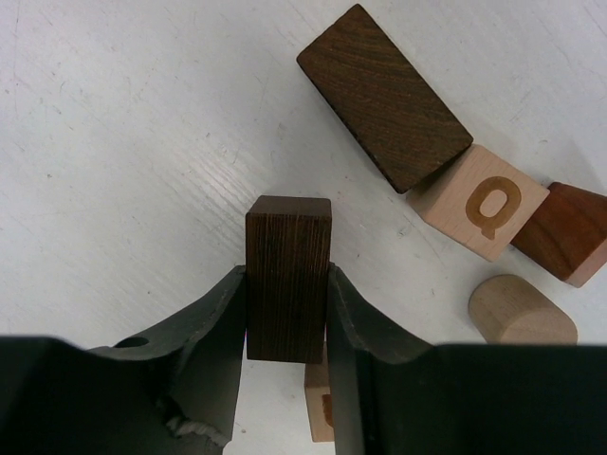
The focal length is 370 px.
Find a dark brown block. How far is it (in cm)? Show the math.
Location: (399, 120)
Endpoints: (324, 32), (437, 168)
Size in pixels = sqrt((437 - 324)^2 + (168 - 32)^2) = 177 px
True size ≈ 6.4 cm
Distance from the camera = focal length * true size / size in pixels = 370 * 6.4 / 177 = 13.4 cm
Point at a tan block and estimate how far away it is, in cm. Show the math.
Location: (484, 199)
Endpoints: (441, 175), (520, 228)
Size in pixels = sqrt((520 - 441)^2 + (228 - 175)^2) = 95 px
True size ≈ 3.2 cm
Distance from the camera = focal length * true size / size in pixels = 370 * 3.2 / 95 = 12.5 cm
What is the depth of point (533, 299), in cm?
14.0
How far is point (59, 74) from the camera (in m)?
0.14
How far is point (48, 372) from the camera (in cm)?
3.7
